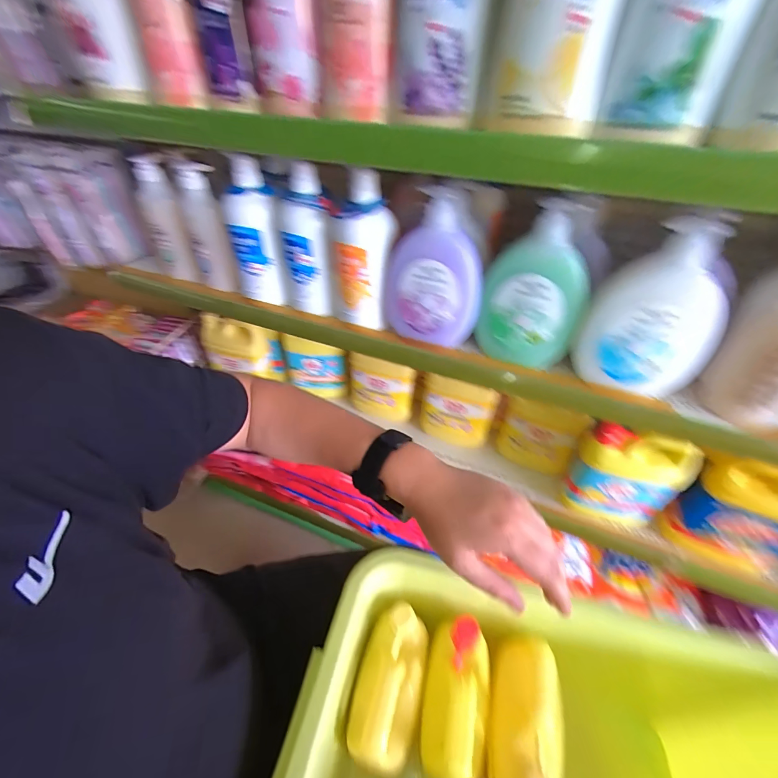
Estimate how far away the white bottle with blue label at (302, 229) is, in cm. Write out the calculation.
Edges: (300, 161), (308, 313)
Real span ~ 24.0 cm
Apparent span = sqrt((308 - 300)**2 + (313 - 161)**2) = 152 px
Focal length ~ 350 px
Distance from the camera = focal length * real span / apparent span = 350 * 24.0 / 152 = 55.3 cm
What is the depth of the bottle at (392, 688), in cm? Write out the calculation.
Edges: (407, 603), (370, 771)
Real span ~ 19.6 cm
Apparent span = sqrt((407 - 370)**2 + (771 - 603)**2) = 172 px
Distance from the camera = focal length * real span / apparent span = 350 * 19.6 / 172 = 39.9 cm
